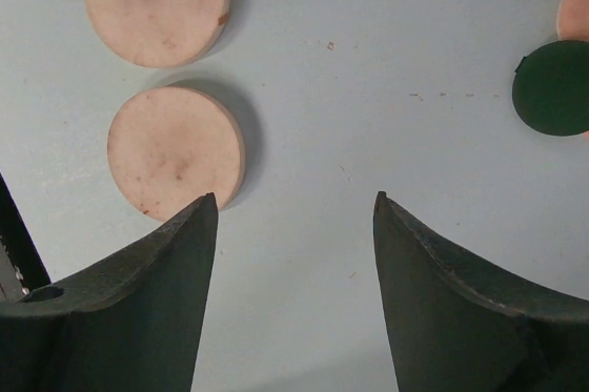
[request] The dark round: nearer than 400 millimetres to the end effector's fingertips? Write 1 for yes and 0 for no.
[reply] 1
